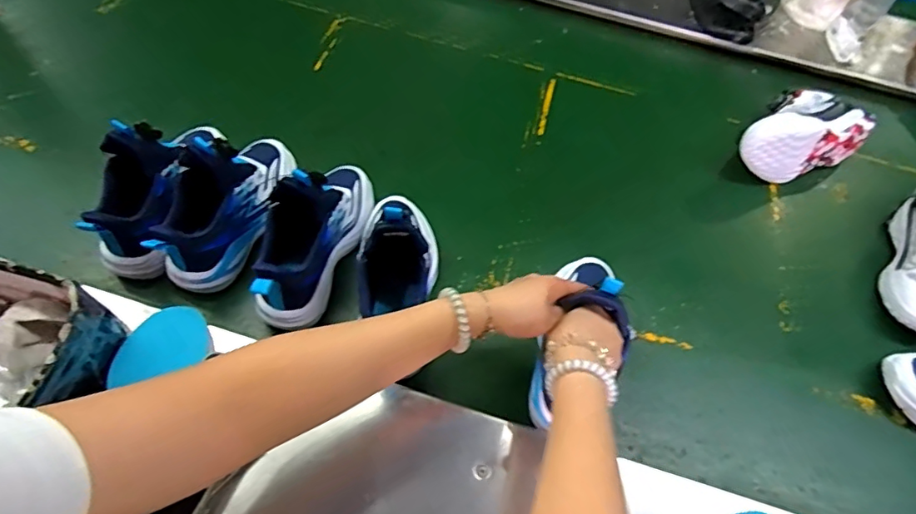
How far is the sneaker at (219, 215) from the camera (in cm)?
61.9
